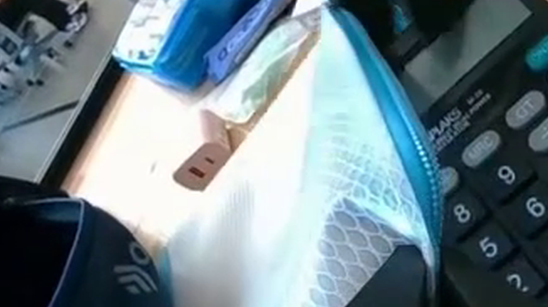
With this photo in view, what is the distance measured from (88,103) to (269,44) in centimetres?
33.1

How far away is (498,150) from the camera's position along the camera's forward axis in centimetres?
19.3

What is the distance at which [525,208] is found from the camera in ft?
0.574

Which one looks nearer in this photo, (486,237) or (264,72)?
(486,237)

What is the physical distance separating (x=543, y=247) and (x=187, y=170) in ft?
0.871

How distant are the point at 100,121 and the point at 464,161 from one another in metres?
0.543

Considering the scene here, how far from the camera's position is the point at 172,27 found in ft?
1.586

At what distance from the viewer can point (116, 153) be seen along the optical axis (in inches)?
22.68

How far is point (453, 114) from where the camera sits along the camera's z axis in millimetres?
214

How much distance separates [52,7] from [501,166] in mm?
4551

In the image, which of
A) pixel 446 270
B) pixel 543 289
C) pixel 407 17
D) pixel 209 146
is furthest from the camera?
pixel 209 146

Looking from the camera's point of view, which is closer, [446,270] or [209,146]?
[446,270]

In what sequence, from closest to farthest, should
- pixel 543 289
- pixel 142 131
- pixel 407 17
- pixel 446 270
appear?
pixel 446 270
pixel 543 289
pixel 407 17
pixel 142 131

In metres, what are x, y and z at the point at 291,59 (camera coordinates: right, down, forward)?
(0.014, -0.067, 0.395)

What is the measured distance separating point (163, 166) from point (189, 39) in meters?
0.110

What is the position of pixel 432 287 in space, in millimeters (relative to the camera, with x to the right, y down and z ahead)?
(27, 23, 87)

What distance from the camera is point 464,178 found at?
0.198 metres

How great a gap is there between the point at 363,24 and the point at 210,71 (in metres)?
0.254

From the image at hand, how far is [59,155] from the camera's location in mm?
659

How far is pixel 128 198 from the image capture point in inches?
19.48

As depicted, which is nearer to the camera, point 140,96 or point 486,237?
point 486,237

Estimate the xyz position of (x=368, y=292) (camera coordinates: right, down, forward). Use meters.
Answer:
(0.014, 0.021, 0.079)

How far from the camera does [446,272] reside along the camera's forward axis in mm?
87
